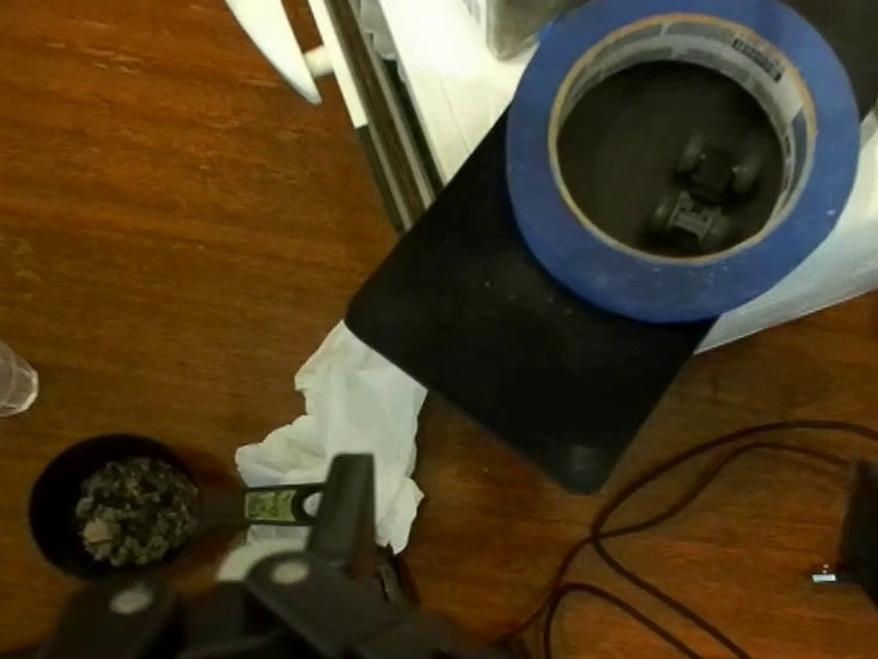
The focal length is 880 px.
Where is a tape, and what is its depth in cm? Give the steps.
Location: (703, 20)
Opposite edges: (524, 75), (834, 223)
Apparent size = sqrt((834 - 524)^2 + (223 - 75)^2) = 344 px
True size: about 10.5 cm
Distance = focal length * true size / apparent size = 880 * 10.5 / 344 = 26.9 cm
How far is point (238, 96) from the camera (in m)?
0.546
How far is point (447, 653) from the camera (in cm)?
9.2
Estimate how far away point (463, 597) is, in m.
0.496
